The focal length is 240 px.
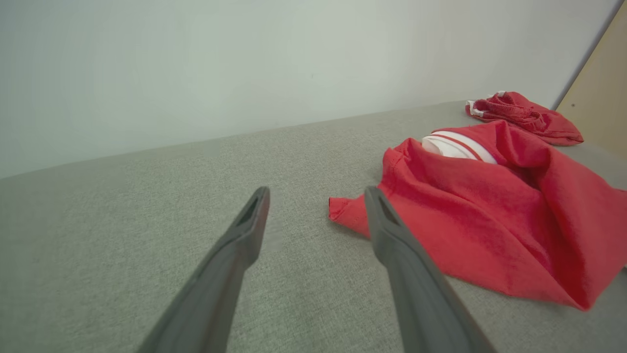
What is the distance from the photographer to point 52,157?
0.390 metres

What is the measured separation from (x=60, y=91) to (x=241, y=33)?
11.70 inches

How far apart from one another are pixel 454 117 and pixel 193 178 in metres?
0.445

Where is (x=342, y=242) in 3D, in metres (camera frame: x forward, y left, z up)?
(0.198, -0.026, -0.061)

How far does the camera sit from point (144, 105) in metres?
0.409

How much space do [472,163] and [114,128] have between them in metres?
0.530

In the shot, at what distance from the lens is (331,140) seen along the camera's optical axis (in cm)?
34.0

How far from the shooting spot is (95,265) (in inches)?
6.81

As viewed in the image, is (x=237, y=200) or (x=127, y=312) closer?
(x=127, y=312)

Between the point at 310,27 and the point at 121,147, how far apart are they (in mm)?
417

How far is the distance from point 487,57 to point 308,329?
86.6 centimetres

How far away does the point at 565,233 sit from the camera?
0.581 feet

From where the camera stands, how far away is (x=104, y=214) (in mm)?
214

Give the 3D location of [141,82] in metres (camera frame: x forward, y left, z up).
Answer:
(0.389, 0.281, 0.145)

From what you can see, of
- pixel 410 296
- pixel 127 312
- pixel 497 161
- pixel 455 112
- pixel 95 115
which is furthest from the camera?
pixel 455 112

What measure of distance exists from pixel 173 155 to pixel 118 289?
0.576 feet

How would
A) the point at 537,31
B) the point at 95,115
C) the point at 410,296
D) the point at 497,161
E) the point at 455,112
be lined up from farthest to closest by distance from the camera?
the point at 537,31 → the point at 455,112 → the point at 95,115 → the point at 497,161 → the point at 410,296

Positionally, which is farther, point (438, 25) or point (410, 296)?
point (438, 25)

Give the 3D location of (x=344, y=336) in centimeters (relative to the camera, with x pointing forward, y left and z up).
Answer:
(14.8, -2.1, -10.5)

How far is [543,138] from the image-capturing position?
0.366 m

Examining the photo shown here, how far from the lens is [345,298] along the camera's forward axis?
6.51 inches

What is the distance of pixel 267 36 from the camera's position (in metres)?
0.430

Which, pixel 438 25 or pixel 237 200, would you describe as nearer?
pixel 237 200
